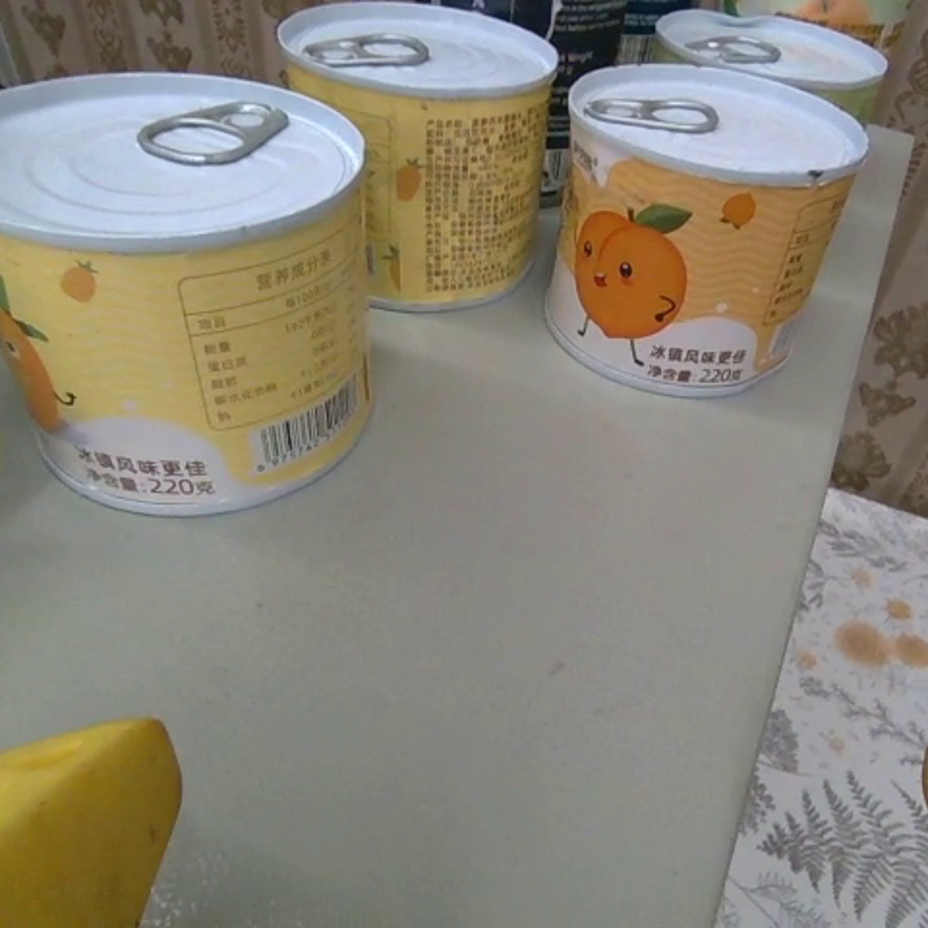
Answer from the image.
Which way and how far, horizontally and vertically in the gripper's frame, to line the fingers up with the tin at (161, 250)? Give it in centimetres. 6.1 cm left, 5.2 cm up
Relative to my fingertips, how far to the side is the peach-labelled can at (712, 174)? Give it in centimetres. 3.6 cm right
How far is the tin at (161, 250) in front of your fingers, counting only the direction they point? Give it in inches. 2.1 in
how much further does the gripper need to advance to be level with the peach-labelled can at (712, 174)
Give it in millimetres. 103 mm
